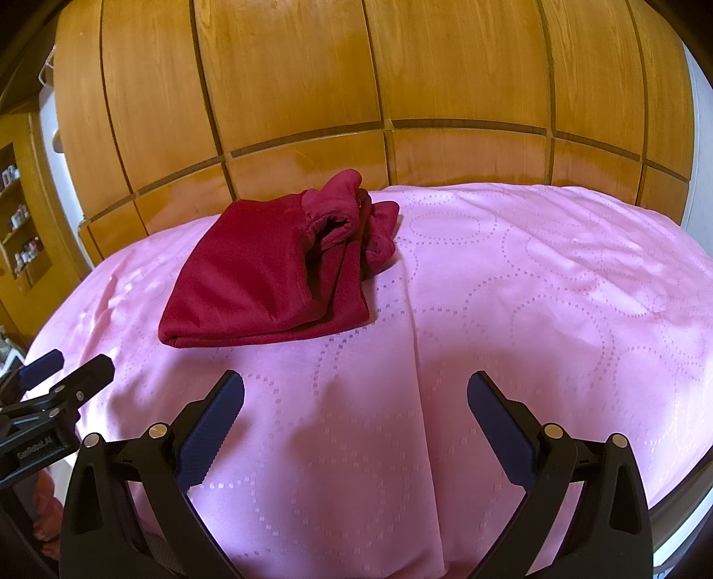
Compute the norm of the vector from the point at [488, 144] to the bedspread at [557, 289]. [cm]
42.8 centimeters

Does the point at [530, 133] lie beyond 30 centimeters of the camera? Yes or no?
Yes

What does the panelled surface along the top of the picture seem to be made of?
It seems to be made of varnished wood or a wood veneer.

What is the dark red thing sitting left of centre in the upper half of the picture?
a folded cloth or blanket

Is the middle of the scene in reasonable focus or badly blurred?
in reasonable focus

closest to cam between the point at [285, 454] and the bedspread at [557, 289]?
The point at [285, 454]

